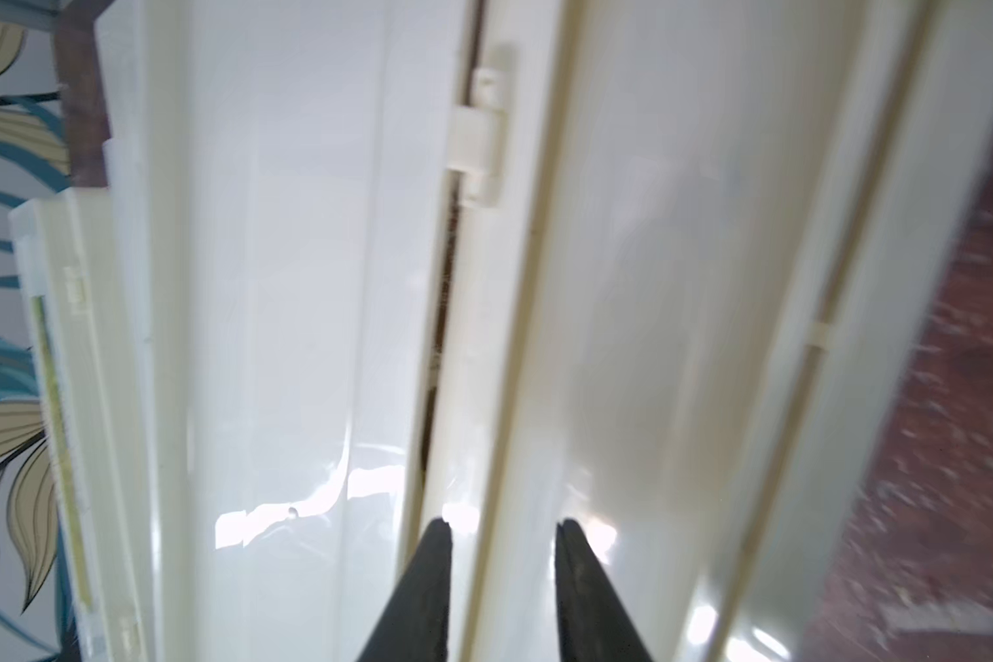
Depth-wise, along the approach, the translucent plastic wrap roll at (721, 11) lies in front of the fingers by 34 millimeters.
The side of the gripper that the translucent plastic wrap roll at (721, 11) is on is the right.
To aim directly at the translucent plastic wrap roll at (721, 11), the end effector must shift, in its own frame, up.
